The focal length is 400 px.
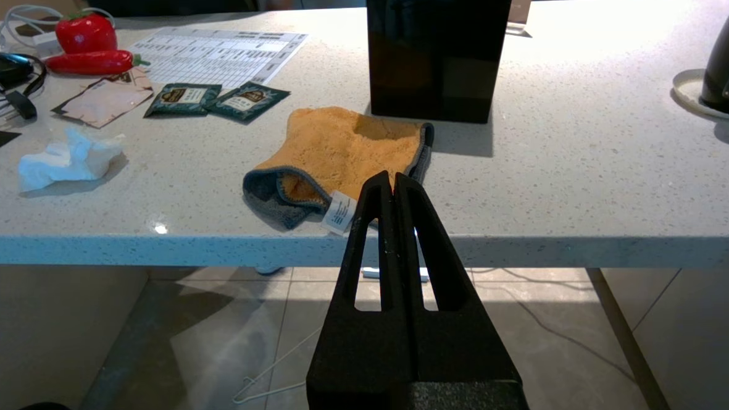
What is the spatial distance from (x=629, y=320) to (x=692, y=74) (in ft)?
2.912

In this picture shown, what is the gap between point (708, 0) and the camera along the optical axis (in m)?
0.720

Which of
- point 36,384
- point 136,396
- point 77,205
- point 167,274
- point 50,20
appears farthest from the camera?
point 167,274

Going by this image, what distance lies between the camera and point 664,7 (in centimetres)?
70.1

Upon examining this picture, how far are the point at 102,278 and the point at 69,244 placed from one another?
3.626ft

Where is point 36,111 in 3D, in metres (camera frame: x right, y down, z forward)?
(-0.408, -0.116, 0.477)

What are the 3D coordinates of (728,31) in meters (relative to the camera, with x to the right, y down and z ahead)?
(0.368, -0.176, 0.402)

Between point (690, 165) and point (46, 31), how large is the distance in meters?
0.914

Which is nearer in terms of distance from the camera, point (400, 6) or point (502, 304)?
point (400, 6)

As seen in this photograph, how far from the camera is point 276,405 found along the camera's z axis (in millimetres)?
1139

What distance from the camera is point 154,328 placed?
1.329m

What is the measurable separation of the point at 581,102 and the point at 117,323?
148.6 centimetres

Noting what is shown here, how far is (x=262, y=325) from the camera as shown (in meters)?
1.318

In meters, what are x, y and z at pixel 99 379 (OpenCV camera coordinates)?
(-0.841, 0.554, 1.217)

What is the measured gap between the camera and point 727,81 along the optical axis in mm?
419

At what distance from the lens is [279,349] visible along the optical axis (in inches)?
49.46

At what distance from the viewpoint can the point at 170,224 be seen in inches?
13.27

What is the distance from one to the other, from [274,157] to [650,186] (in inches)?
13.55

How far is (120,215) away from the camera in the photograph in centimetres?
34.6

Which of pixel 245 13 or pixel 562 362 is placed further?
pixel 562 362

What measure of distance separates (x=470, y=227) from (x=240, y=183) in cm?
21.6

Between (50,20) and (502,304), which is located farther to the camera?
(502,304)

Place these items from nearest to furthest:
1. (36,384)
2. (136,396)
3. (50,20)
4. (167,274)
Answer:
(50,20), (36,384), (136,396), (167,274)
